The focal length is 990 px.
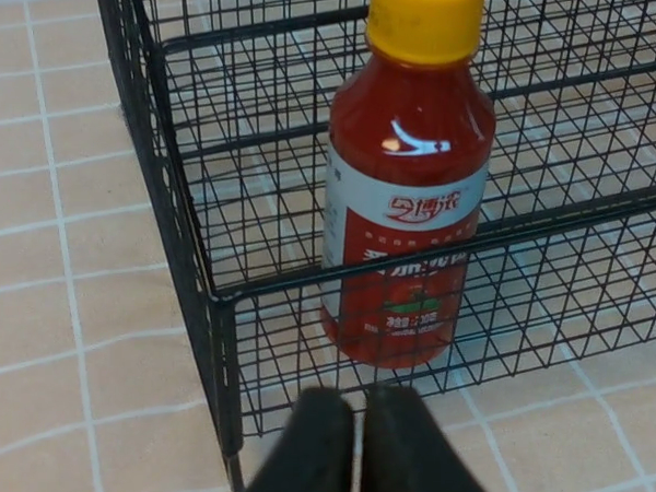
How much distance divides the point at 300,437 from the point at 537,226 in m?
0.199

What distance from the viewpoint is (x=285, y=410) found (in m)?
0.379

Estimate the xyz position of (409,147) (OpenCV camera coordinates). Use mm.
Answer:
(23, -28, 278)

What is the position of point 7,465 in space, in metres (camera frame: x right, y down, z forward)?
(-0.116, 0.079, 0.362)

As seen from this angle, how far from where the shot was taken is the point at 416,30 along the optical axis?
0.852 ft

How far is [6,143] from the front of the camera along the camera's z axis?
1.600 feet

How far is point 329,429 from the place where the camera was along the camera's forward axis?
0.102 meters

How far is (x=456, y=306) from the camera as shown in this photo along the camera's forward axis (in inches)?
13.20

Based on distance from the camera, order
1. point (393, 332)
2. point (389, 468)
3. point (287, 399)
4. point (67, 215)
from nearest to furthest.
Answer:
point (389, 468) → point (393, 332) → point (287, 399) → point (67, 215)

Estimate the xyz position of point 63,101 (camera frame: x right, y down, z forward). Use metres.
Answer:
(-0.137, -0.075, 0.512)

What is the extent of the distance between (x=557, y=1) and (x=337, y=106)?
0.344 meters

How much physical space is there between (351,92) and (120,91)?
0.771 feet

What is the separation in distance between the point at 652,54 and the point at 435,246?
32.5cm

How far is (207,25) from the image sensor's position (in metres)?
0.561

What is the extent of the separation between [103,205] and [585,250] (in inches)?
8.69

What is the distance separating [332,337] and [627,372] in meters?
0.126

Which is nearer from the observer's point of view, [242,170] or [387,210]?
[387,210]

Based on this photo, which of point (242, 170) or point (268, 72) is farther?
point (268, 72)

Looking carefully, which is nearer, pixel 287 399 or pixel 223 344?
pixel 223 344

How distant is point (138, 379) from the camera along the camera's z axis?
15.32 inches

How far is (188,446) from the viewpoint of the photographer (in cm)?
36.8

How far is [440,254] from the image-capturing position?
0.285m

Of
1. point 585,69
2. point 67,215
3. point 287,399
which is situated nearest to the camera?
point 287,399
